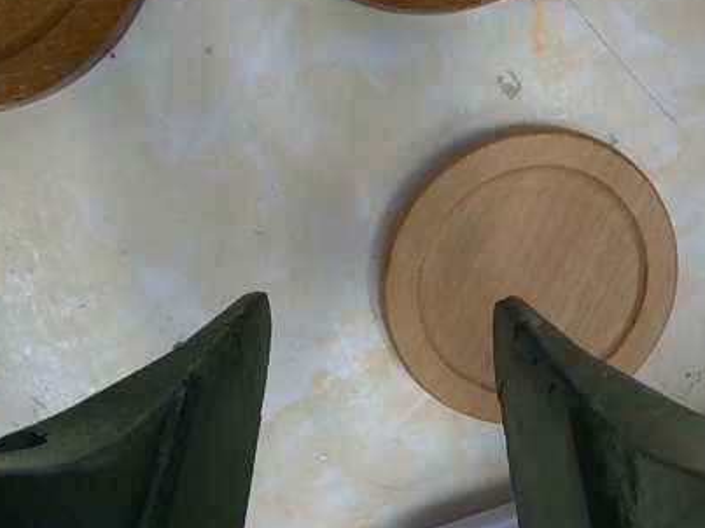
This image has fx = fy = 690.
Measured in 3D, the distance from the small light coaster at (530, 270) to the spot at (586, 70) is 0.059 meters.
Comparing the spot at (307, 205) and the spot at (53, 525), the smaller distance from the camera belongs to the spot at (53, 525).
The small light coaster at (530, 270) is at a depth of 0.197 meters.
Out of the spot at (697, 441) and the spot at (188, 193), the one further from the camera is the spot at (188, 193).
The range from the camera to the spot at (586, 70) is 0.189 meters.
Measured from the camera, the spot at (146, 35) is 0.177 meters away.
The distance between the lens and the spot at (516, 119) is 0.191 meters.
